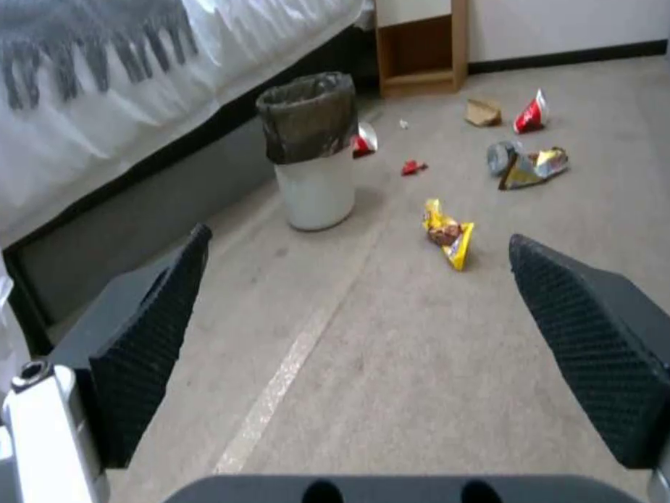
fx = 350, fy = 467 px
the yellow wrapper near [450, 233] to the spot at pixel [490, 67] dist ... 1.41 m
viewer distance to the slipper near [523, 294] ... No slipper visible
the can near [314, 149] camera distance ... 0.83 m
